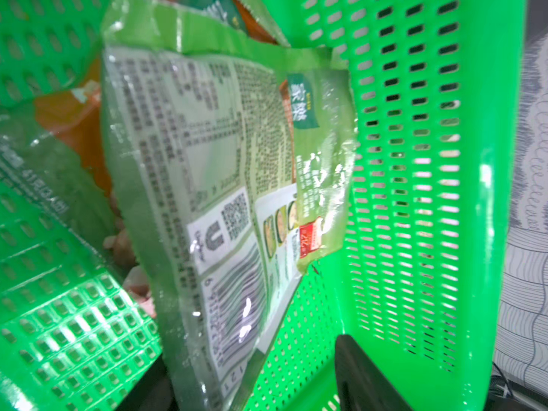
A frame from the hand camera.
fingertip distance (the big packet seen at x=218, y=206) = 5.6cm
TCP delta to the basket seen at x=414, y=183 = right: 8.6cm / up: 3.5cm / forward: 7.0cm
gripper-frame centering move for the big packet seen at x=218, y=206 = left: 1.3cm / up: 5.4cm
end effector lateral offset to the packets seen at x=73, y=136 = left: 6.4cm
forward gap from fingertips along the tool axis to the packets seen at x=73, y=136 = 2.5cm
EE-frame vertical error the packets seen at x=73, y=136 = up: 6.9cm
